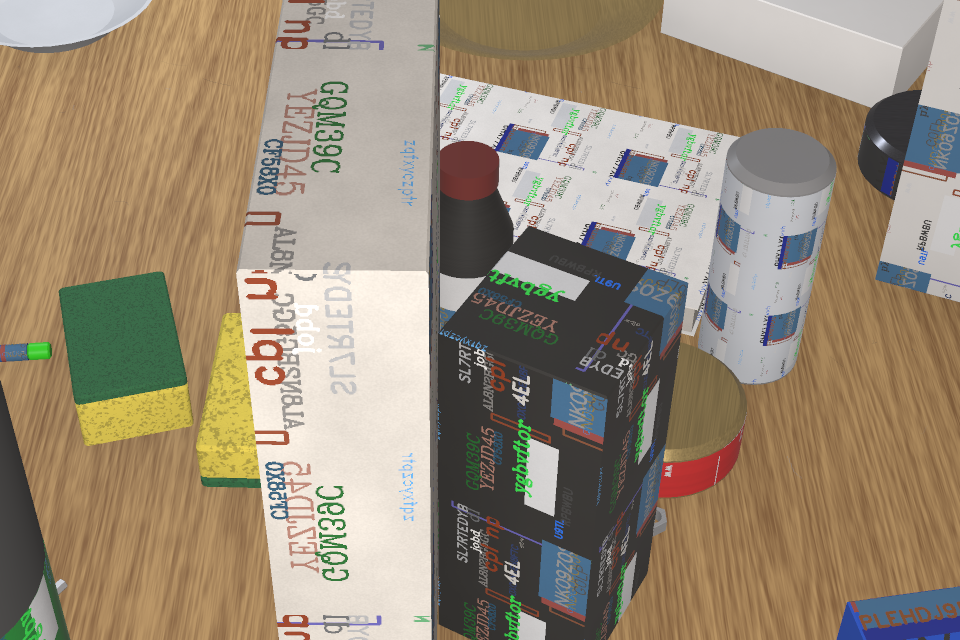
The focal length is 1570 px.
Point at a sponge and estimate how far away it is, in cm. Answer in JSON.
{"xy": [124, 358], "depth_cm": 78.6}
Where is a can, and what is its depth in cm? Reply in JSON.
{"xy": [766, 251], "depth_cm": 76.4}
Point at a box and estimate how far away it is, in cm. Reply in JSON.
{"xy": [552, 440], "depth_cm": 59.5}
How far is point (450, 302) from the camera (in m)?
0.779
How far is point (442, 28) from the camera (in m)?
1.071
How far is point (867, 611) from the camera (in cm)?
62.3
